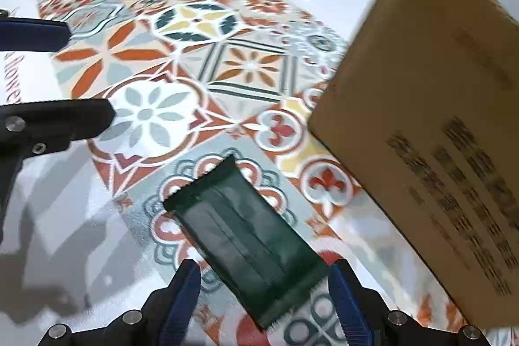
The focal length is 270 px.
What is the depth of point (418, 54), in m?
0.100
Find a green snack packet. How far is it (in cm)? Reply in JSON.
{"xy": [251, 248], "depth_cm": 14.6}
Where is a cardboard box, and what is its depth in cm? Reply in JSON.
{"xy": [445, 110], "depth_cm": 10.5}
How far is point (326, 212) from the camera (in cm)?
17.5
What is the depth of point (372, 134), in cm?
15.3
